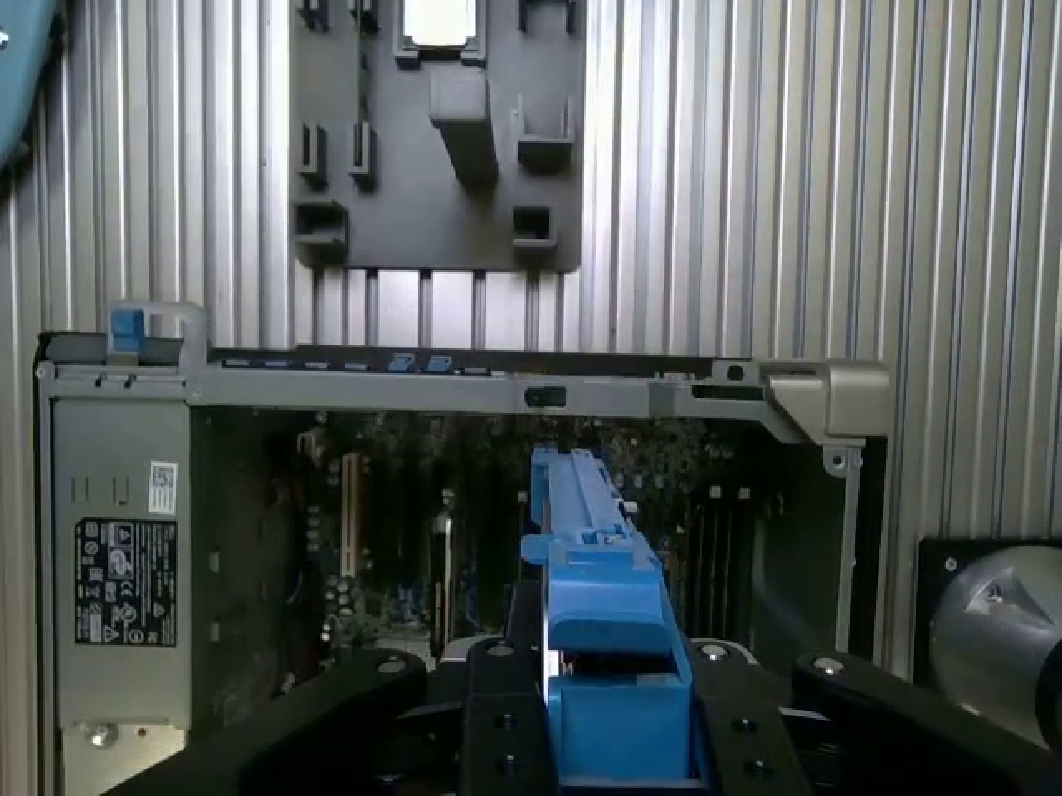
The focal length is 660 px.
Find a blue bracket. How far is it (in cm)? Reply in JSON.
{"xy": [621, 728], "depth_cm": 9.9}
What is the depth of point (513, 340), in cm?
48.3
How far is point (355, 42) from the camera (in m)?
0.464
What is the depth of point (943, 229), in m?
0.488
